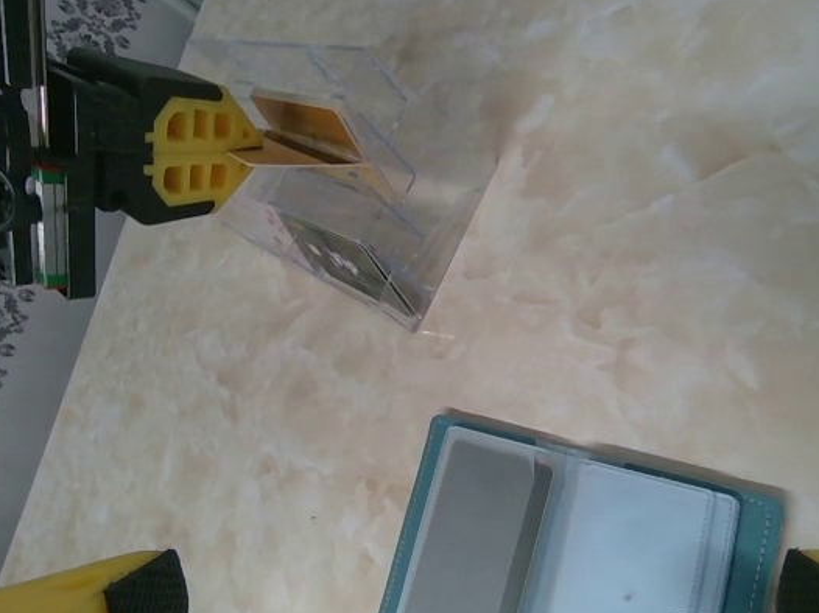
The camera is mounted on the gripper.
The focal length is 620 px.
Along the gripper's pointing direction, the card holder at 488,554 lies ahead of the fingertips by 12.5 centimeters.
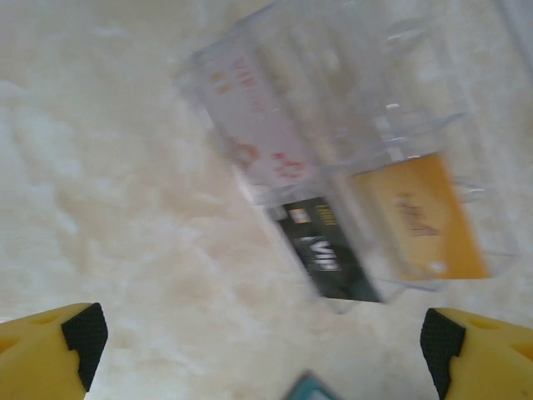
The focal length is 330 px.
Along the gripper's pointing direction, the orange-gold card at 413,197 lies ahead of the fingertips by 10.5 centimeters.
